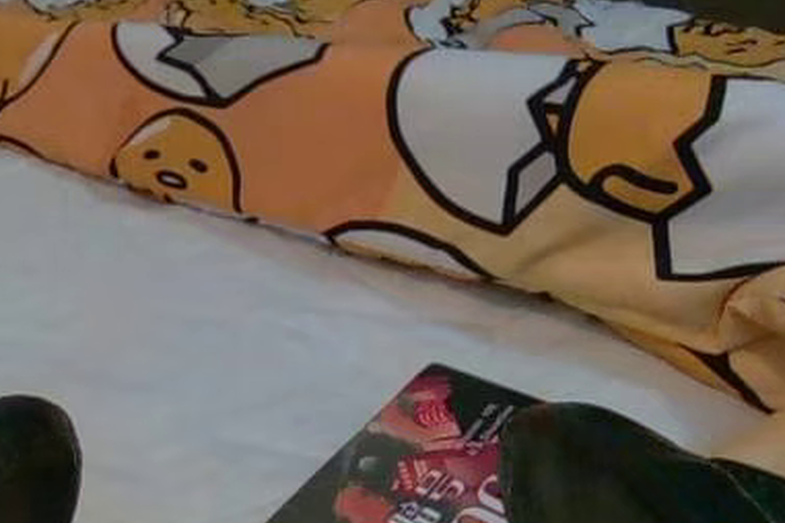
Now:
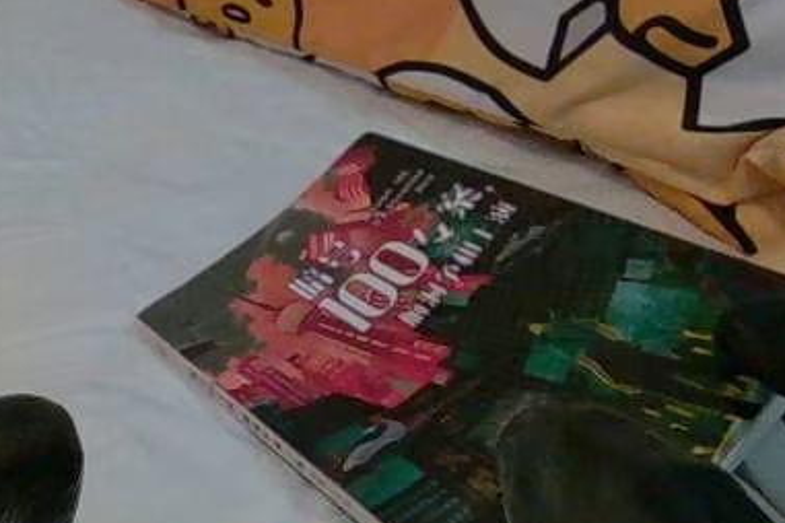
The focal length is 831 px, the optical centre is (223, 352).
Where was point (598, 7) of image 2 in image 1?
[547, 158]
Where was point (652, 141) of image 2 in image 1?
[626, 291]
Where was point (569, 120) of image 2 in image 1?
[535, 273]
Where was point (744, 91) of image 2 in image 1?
[714, 236]
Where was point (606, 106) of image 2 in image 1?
[572, 257]
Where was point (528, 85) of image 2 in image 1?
[486, 240]
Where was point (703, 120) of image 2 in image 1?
[676, 268]
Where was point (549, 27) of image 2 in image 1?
[499, 181]
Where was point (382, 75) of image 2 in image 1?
[330, 234]
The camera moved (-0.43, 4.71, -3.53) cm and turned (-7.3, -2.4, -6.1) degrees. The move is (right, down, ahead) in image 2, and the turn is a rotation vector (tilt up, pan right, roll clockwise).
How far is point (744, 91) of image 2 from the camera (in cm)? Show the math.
Match in image 1: (714, 236)
Lens distortion: small
Without the rotation = (714, 236) rotated by (7.3, 2.4, 6.1) degrees = (790, 179)
Parallax in y = 179 - 91 = 88 px
Pixels from centre = 179 - 352 = -173 px
Depth = (focal length * move down - pixels from centre * move ahead) / parallax = (831 * 4.71 - (-173) * (-3.53)) / 88 = (3914.01 - 610.69) / 88 = 3303.32 / 88 = 37.5 cm
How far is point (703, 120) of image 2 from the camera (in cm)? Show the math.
Match in image 1: (676, 268)
Lens distortion: small
Without the rotation = (676, 268) rotated by (7.3, 2.4, 6.1) degrees = (743, 209)
Parallax in y = 209 - 120 = 89 px
Pixels from centre = 209 - 352 = -143 px
Depth = (focal length * move down - pixels from centre * move ahead) / parallax = (831 * 4.71 - (-143) * (-3.53)) / 89 = (3914.01 - 504.79) / 89 = 3409.22 / 89 = 38.3 cm
